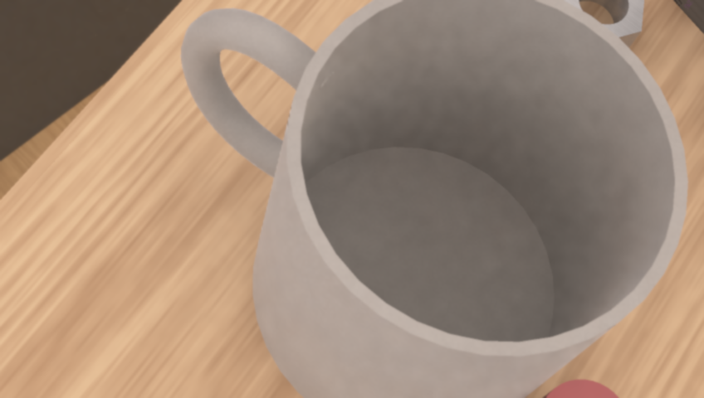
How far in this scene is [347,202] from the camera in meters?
0.366

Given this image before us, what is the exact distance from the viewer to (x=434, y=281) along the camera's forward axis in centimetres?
36.1

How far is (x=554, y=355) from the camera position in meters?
0.268

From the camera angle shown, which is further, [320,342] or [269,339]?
[269,339]

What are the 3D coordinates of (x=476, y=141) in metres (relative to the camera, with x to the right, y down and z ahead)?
(0.036, -0.017, 0.363)

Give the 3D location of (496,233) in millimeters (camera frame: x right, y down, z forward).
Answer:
(42, 10, 370)

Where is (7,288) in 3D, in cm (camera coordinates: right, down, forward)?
(-9.4, 2.4, 34.6)

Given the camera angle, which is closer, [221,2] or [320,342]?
[320,342]

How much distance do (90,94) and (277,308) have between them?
4.453 feet

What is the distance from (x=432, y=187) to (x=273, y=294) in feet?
0.242

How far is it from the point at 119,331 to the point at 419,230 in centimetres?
9.0

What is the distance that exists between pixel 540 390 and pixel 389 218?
0.212ft

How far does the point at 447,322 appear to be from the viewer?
1.173 ft

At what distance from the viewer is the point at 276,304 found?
31.8cm

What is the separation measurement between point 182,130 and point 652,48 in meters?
0.152

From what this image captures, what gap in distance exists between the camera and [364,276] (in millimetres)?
359

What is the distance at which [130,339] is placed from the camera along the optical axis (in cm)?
34.6

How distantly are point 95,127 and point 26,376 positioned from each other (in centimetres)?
7.5

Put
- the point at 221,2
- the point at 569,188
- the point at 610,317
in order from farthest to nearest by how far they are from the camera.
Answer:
the point at 221,2 > the point at 569,188 > the point at 610,317

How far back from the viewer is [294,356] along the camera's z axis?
0.327 meters

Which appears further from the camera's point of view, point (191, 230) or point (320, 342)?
point (191, 230)

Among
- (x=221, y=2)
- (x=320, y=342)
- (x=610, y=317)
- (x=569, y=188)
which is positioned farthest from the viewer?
(x=221, y=2)

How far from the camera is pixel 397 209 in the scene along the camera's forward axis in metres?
0.368
